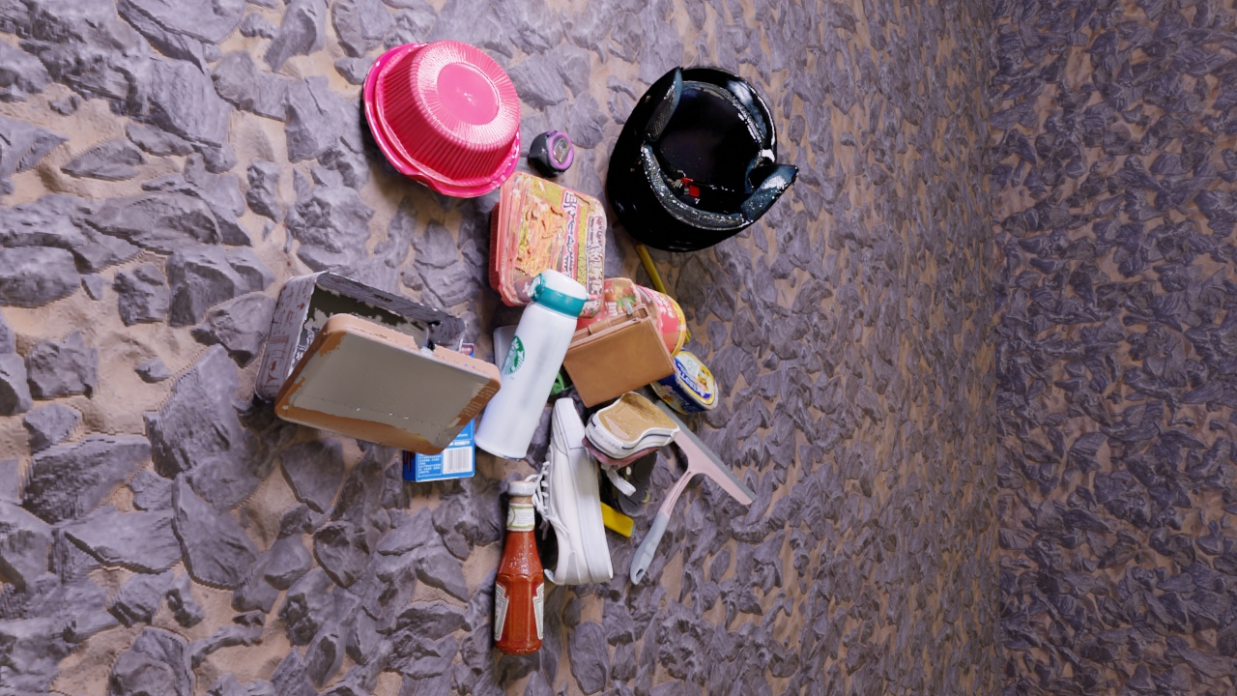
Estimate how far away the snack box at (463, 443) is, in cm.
101.8
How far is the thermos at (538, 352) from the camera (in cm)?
104.9
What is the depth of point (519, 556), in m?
1.06
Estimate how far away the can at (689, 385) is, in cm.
136.9
